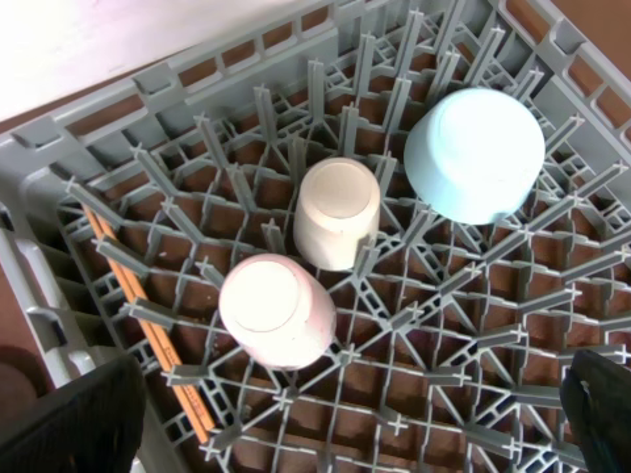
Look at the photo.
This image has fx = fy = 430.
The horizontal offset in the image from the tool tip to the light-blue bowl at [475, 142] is 99 mm to the right.
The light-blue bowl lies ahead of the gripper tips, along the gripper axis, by 265 mm.
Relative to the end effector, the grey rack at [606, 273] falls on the right.
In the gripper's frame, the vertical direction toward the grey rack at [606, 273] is down.
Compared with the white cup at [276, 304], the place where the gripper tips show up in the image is lower.
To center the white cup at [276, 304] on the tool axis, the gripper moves 43 mm to the left and 71 mm down.
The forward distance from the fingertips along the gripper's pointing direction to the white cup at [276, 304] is 140 mm.
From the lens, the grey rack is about 391 mm away.
